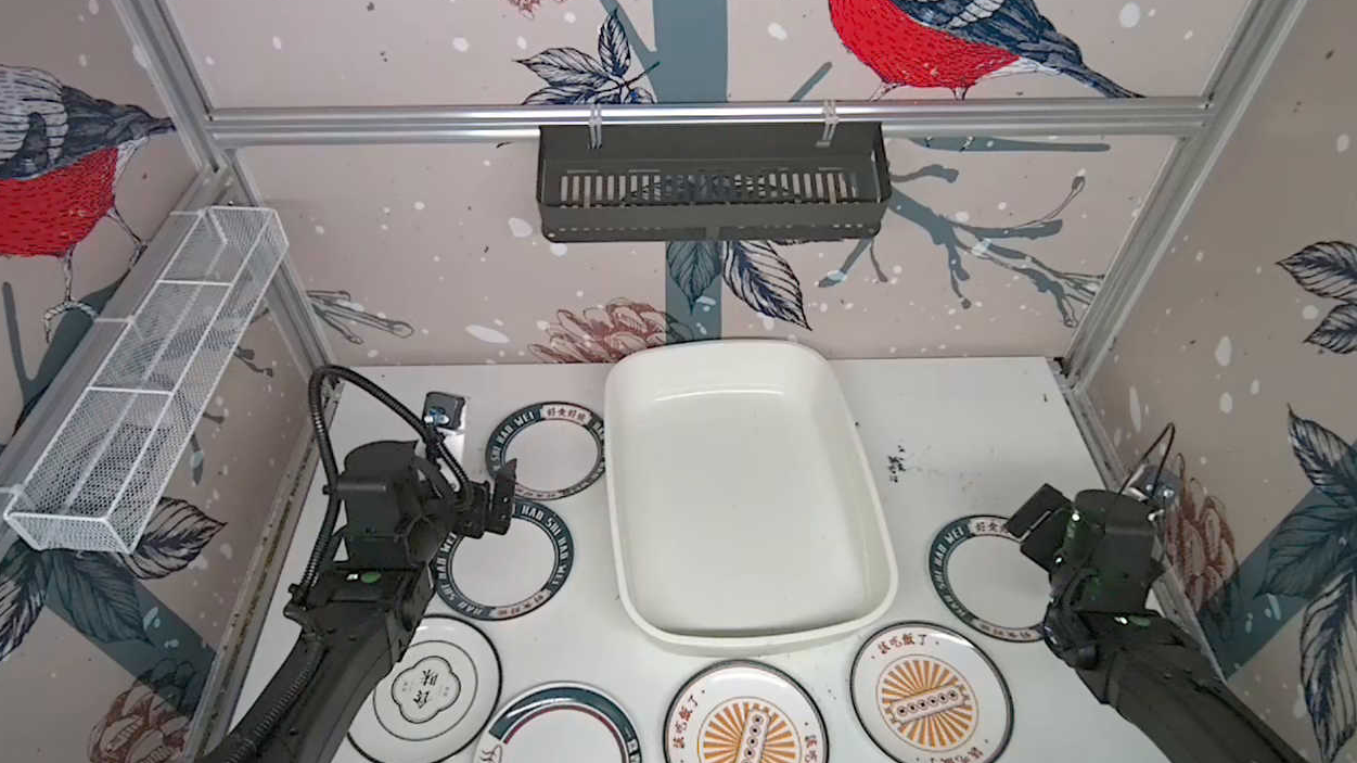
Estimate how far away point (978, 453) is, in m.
1.12
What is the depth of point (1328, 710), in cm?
79.8
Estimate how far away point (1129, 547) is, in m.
0.65
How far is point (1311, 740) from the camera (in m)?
0.82
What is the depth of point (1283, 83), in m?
0.88
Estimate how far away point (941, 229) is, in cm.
110.4
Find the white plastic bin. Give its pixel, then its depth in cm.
(749, 511), 105.3 cm
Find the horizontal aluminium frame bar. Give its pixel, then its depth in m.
(818, 122), 0.922 m
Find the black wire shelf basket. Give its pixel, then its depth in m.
(639, 182), 0.957 m
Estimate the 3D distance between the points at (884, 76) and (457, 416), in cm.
64.7
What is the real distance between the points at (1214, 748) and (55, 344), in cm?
100.1
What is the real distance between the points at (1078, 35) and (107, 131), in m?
1.06
